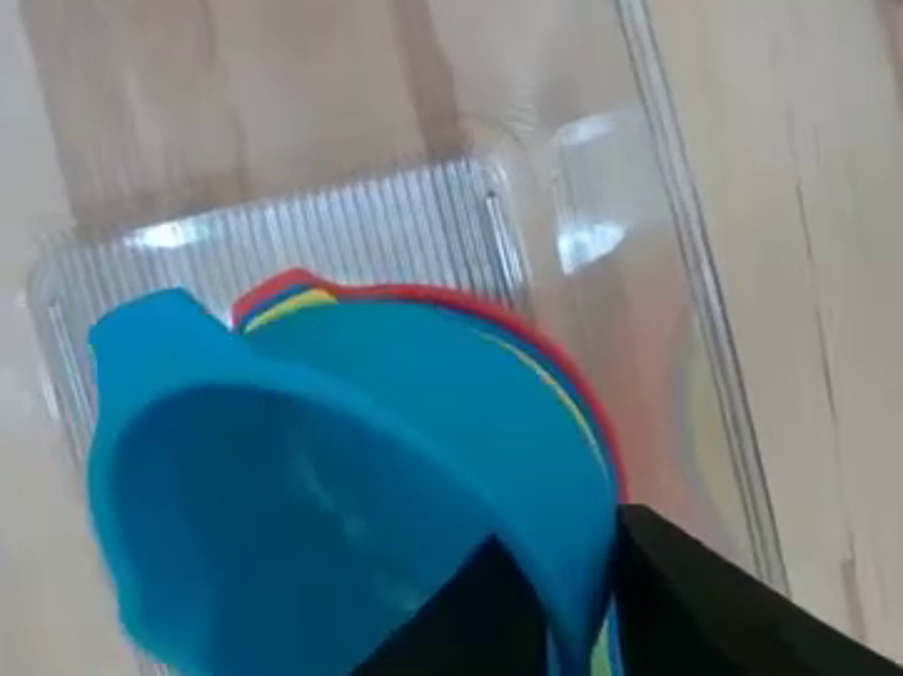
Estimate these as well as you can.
Prompt: How far to go forward till I'm level with the light blue cup at pixel (333,520)? Measure in centimeters.
Response: 1.4 centimeters

Prompt: What side-to-side motion aligns the claw with the light blue cup at pixel (333,520)? Measure in centimeters.
Response: 3.7 centimeters left

